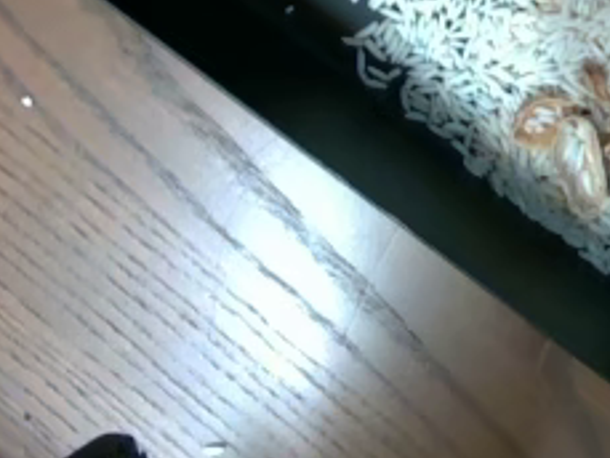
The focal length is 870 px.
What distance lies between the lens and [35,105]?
25.3 centimetres

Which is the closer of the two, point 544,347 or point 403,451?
point 544,347

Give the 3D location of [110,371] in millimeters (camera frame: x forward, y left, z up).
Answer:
(279, 57, -42)

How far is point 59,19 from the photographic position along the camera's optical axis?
0.793 feet

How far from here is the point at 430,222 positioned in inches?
7.91

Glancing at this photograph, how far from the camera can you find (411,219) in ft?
0.645

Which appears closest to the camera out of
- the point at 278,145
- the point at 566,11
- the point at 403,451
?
the point at 566,11

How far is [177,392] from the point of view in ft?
0.905

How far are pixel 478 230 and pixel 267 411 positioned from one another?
0.095 m

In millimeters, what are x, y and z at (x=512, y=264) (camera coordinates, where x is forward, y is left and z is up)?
(207, -51, -9)

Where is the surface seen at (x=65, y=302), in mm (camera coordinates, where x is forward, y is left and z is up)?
(274, 69, -21)

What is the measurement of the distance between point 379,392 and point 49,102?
12.4cm

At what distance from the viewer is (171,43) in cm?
19.0

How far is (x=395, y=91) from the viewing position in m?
0.221

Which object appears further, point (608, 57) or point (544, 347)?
point (544, 347)

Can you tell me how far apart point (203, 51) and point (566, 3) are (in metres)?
0.086

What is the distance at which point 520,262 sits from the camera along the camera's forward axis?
0.694 ft

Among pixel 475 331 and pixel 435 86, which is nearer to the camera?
pixel 435 86

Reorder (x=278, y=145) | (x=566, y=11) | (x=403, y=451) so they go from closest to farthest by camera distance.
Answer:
1. (x=566, y=11)
2. (x=278, y=145)
3. (x=403, y=451)

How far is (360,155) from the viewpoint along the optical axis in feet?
0.678

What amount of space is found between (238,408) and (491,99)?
124 mm

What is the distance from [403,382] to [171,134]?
3.80 inches

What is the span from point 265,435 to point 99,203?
0.279ft
